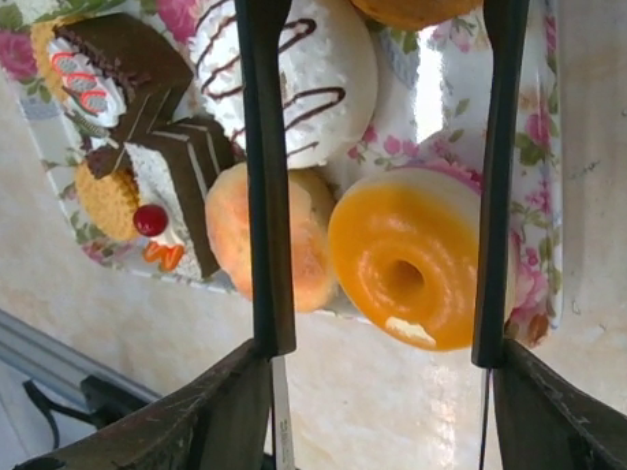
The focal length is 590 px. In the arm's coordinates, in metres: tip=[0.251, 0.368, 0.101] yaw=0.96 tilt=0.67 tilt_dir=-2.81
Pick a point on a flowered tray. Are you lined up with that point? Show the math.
Flowered tray: at (436, 58)
Going straight down, the gripper lands at: (468, 271)
Offset right in the image ≈ -0.032 m
Offset up in the image ≈ 0.057 m
Image right, in the arm's axes = (cos(yaw), sin(yaw)) = (cos(0.96), sin(0.96)) = (0.574, 0.819)
Image up, in the arm's axes = (-sin(yaw), cos(yaw)) = (-0.819, 0.574)
Move = offset right × image right + offset up × image up = -0.032 × (0.574, 0.819) + 0.057 × (-0.819, 0.574) = (-0.065, 0.007) m
Goal = tip + move = (0.251, 0.368) + (-0.065, 0.007) = (0.186, 0.375) m
Distance to move = √((-0.065)² + 0.007²) = 0.065 m
Lined up (within 0.02 m)? 0.065 ≥ 0.02, so no
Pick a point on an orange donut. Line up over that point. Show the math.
Orange donut: at (405, 220)
Going straight down, the gripper lands at: (468, 271)
Offset right in the image ≈ -0.022 m
Offset up in the image ≈ 0.013 m
Image right, in the arm's axes = (cos(yaw), sin(yaw)) = (cos(0.96), sin(0.96)) = (0.574, 0.819)
Image up, in the arm's axes = (-sin(yaw), cos(yaw)) = (-0.819, 0.574)
Move = offset right × image right + offset up × image up = -0.022 × (0.574, 0.819) + 0.013 × (-0.819, 0.574) = (-0.023, -0.011) m
Goal = tip + move = (0.251, 0.368) + (-0.023, -0.011) = (0.228, 0.357) m
Distance to move = √((-0.023)² + (-0.011)²) = 0.025 m
Lined up before the move (within 0.02 m)? 0.025 ≥ 0.02, so no
